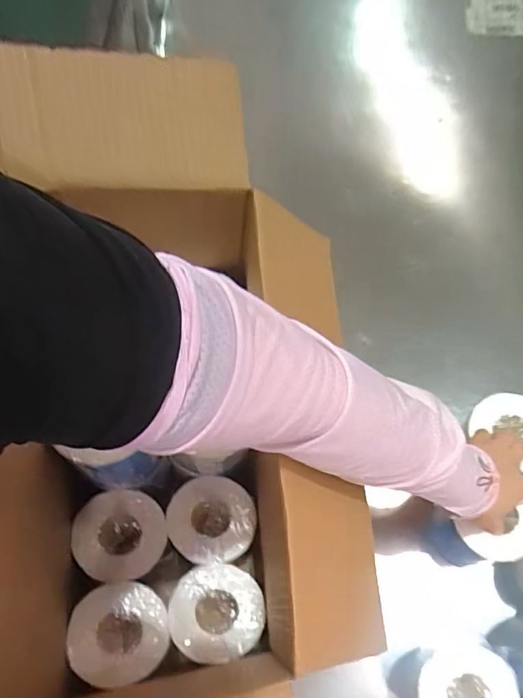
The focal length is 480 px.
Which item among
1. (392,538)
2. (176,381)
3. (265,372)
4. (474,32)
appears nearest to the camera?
(176,381)

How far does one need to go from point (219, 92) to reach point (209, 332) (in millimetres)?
263

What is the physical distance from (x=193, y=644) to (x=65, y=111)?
1.596ft

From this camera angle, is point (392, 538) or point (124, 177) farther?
point (392, 538)

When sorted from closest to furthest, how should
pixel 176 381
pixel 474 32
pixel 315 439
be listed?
pixel 176 381 < pixel 315 439 < pixel 474 32

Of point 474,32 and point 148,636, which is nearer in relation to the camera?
point 148,636

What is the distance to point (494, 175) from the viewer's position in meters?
0.887

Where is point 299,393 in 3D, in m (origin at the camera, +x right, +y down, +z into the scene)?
(0.023, 0.030, 0.270)

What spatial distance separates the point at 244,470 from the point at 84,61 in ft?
1.360

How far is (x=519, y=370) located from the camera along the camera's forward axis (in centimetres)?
73.1

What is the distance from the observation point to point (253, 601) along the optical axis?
462mm

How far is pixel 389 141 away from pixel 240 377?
1.062 meters

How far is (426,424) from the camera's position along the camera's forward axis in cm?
33.3

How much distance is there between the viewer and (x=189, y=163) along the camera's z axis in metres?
0.456

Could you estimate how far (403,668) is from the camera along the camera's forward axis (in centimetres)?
50.3

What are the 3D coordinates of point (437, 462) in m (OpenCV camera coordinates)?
(0.135, 0.091, 0.342)

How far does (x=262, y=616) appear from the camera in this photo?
0.455 m

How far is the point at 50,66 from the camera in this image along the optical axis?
43.3 cm

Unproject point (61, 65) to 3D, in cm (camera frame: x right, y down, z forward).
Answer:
(-14.4, -19.7, 42.8)

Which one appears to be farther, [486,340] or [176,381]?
[486,340]

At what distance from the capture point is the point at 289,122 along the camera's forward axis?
126.9cm

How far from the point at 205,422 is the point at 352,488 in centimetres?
18.6

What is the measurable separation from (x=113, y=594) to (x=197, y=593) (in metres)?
0.084
